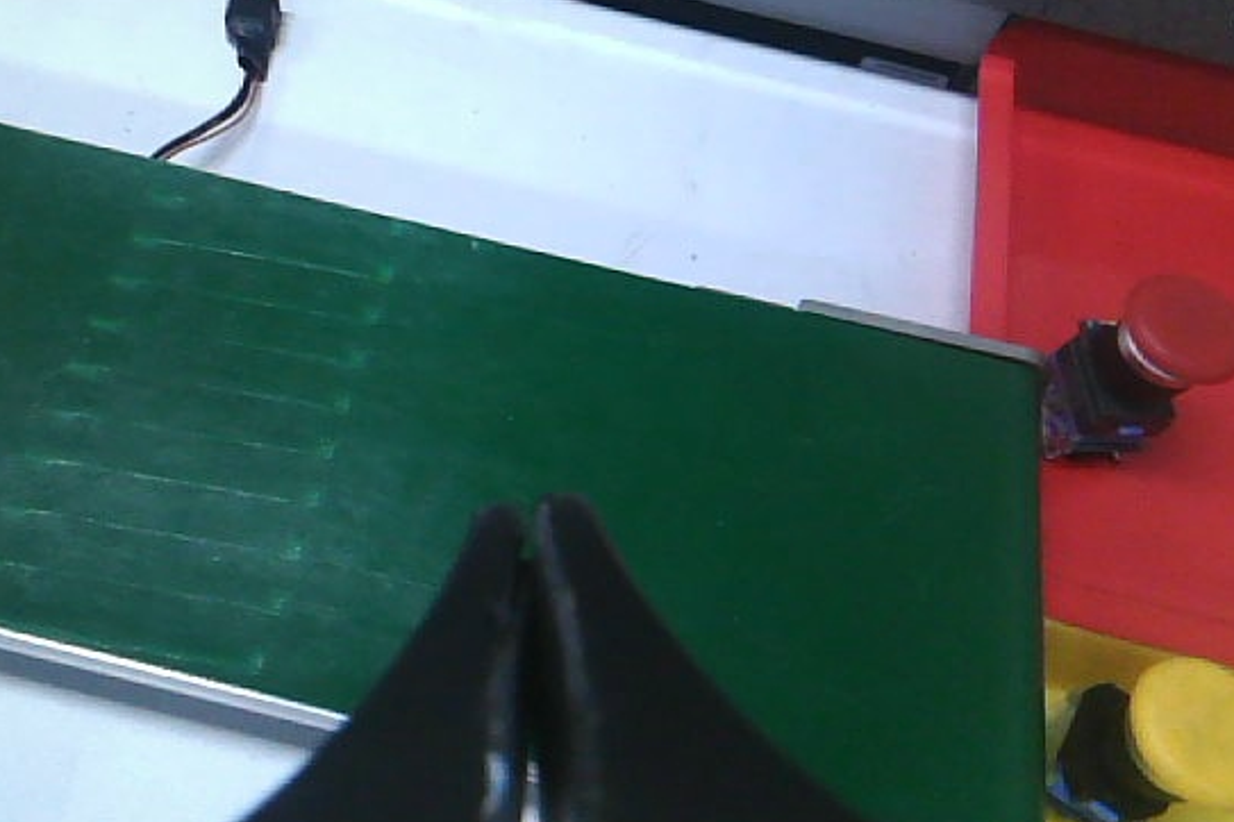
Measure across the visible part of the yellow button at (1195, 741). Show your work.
Actual span ≈ 3.5 cm
Edge pixels: (1195, 661), (1195, 802)
Apparent span = 802 - 661 = 141 px
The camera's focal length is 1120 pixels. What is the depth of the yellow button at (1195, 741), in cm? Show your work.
Depth = focal length × actual span / apparent span = 1120 × 3.5 / 141 = 27.8 cm
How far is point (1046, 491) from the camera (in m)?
0.396
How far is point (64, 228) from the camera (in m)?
0.338
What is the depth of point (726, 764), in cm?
6.9
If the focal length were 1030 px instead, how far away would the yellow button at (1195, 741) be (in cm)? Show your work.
Depth = focal length × actual span / apparent span = 1030 × 3.5 / 141 = 25.6 cm
